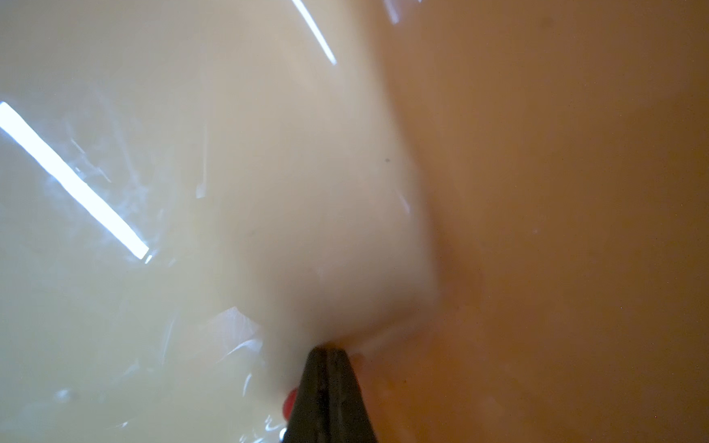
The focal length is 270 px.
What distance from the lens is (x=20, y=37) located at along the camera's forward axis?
0.05 metres

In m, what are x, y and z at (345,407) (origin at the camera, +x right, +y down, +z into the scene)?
(-0.002, 0.043, 0.070)

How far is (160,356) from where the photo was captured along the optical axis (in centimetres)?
7.9

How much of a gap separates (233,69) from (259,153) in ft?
0.06

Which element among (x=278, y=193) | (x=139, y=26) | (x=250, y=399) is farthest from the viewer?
(x=250, y=399)

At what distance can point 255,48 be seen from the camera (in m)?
0.06

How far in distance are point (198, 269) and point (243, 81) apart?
0.05 metres

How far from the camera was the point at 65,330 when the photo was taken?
0.07m

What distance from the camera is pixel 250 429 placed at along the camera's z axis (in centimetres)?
9.9

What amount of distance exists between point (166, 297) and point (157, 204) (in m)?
0.03

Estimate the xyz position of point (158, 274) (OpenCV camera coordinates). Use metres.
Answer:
(-0.053, 0.013, 0.070)

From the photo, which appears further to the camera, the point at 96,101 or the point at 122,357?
the point at 122,357

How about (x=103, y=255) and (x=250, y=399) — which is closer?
(x=103, y=255)

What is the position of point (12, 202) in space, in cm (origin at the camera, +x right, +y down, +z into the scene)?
(-7.6, -0.4, 5.5)

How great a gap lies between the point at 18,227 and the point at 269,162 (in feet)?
0.19

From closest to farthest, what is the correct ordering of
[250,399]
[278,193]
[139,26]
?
[139,26] < [278,193] < [250,399]

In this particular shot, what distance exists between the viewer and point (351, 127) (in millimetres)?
68

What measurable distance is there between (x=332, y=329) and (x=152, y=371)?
5.7 centimetres

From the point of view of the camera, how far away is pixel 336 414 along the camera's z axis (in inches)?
2.78

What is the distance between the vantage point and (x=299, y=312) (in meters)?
0.09

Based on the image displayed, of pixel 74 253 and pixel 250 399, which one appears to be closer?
pixel 74 253

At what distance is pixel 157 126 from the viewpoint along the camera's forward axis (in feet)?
0.19

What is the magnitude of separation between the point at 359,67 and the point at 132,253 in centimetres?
7.2
